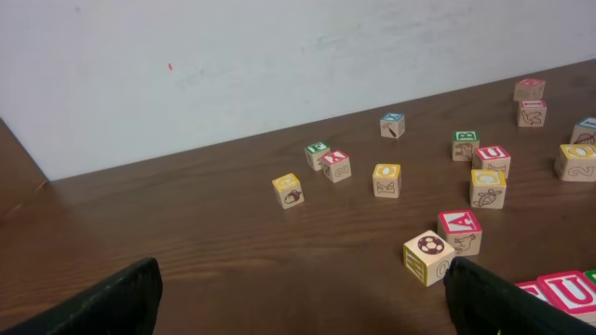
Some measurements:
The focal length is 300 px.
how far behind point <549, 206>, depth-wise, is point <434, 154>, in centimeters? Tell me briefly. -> Roughly 12.4 cm.
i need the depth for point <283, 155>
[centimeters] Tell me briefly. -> About 52.5 cm.
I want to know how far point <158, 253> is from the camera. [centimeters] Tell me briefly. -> That's 37.8 cm.
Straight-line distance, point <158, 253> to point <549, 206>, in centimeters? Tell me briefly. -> The distance is about 44.4 cm.
